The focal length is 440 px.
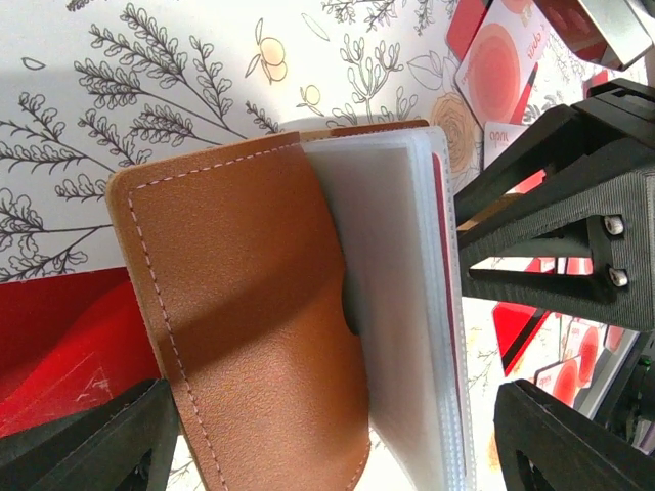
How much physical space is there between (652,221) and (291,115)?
118 millimetres

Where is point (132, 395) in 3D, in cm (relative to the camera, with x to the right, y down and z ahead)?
(-3.7, 2.9, 8.4)

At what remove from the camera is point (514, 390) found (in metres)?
0.085

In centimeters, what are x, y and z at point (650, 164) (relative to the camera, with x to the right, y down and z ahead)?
(9.3, -2.3, 12.6)

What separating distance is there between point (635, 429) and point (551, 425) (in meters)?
0.516

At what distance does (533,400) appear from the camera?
0.255ft

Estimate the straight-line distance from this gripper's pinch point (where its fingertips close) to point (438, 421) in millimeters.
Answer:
30

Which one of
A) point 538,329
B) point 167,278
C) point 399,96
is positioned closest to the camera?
point 167,278

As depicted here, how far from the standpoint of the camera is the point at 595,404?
16.10 inches

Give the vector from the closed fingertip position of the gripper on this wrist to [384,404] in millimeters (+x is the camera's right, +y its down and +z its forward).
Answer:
(16, 16, 43)

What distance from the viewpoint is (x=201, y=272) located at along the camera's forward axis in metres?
0.102

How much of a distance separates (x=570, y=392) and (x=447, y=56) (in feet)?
0.979

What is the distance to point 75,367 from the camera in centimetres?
11.2

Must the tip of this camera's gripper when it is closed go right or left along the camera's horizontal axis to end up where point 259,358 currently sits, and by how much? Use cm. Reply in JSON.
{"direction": "left", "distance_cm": 2.0}

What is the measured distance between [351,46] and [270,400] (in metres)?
0.127

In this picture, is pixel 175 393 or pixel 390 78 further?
pixel 390 78

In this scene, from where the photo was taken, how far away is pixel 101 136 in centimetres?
11.2

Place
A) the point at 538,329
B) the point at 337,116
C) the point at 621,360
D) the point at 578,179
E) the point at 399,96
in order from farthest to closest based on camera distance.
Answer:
the point at 621,360 > the point at 538,329 > the point at 399,96 > the point at 337,116 > the point at 578,179

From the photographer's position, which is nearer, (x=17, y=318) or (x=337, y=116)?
(x=17, y=318)

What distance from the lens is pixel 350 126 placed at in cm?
16.9

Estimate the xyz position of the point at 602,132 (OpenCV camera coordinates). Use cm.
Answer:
(9.9, -4.1, 15.8)

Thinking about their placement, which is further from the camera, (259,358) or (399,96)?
(399,96)

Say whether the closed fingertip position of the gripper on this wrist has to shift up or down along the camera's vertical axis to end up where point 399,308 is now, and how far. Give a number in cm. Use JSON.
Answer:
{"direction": "up", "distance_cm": 1.8}

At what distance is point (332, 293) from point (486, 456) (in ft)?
0.674

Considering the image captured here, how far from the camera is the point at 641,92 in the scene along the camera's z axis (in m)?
0.166

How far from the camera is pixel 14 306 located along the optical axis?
0.102 metres

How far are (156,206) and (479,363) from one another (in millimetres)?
218
